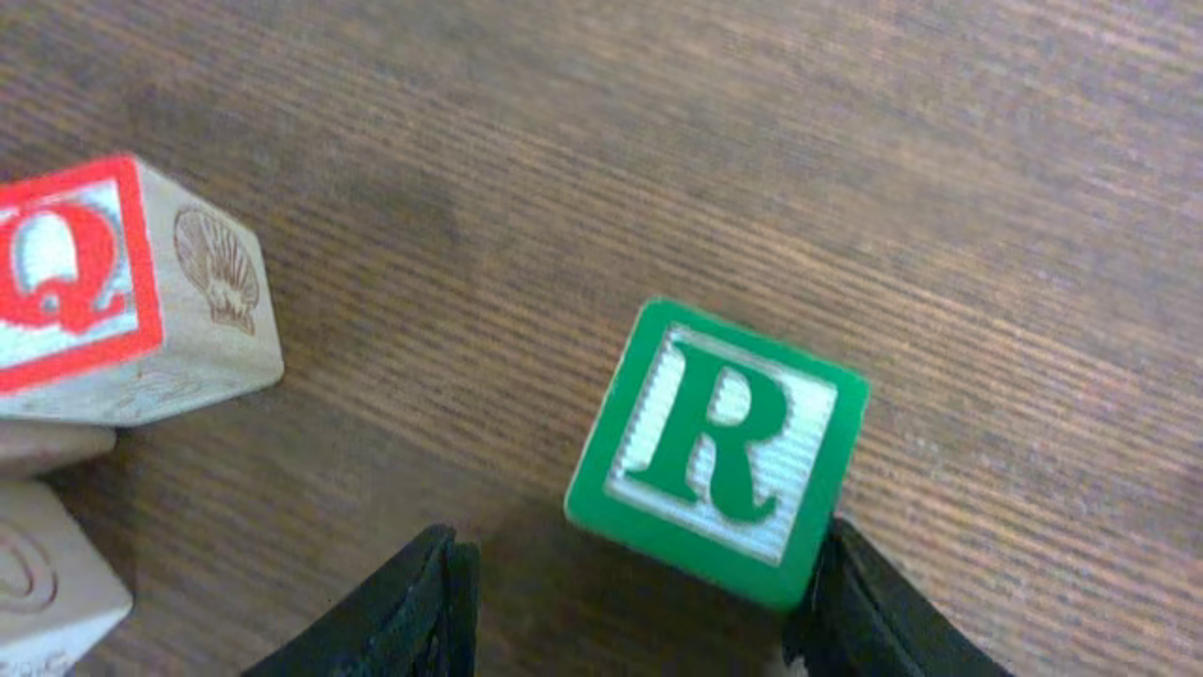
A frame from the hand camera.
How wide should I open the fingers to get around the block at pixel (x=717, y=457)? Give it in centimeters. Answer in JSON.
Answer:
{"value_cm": 3.2}
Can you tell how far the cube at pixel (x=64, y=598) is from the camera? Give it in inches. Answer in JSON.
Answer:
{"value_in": 3.6}
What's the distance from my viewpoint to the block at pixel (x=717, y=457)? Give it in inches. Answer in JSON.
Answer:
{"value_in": 3.1}
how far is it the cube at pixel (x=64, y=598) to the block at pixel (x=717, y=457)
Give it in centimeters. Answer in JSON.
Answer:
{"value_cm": 10.1}
